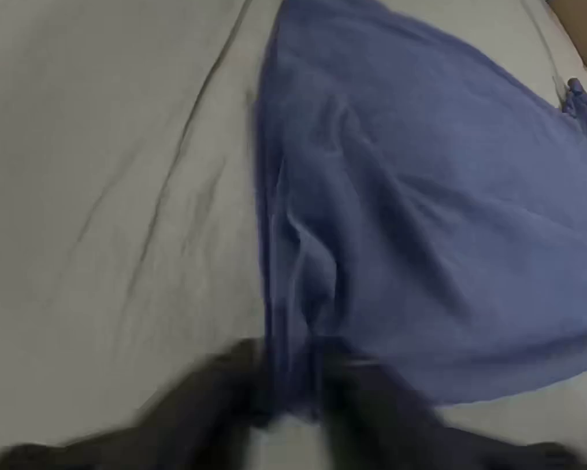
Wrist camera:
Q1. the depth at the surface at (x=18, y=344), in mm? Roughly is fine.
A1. About 110 mm.

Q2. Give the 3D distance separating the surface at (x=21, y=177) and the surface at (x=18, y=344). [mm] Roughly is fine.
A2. About 81 mm.

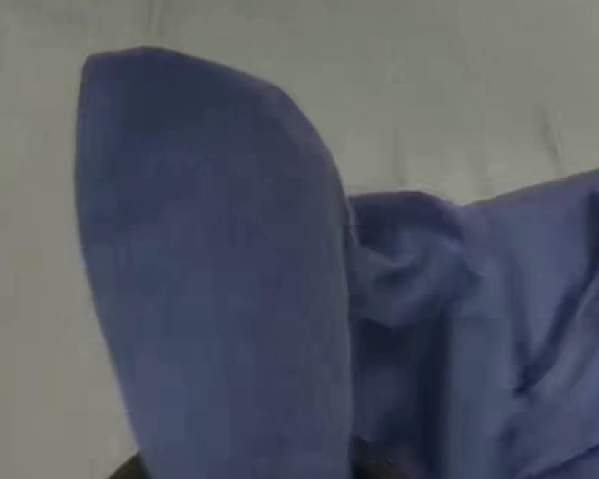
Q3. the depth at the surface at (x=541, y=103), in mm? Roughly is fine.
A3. About 251 mm.

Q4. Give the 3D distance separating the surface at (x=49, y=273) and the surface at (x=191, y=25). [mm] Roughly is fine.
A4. About 213 mm.

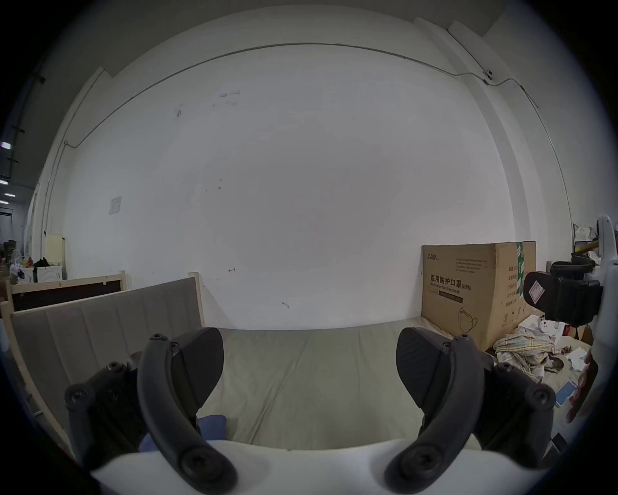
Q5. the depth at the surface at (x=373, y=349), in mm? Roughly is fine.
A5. About 758 mm.

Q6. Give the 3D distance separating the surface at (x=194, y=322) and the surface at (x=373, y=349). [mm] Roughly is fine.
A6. About 1041 mm.

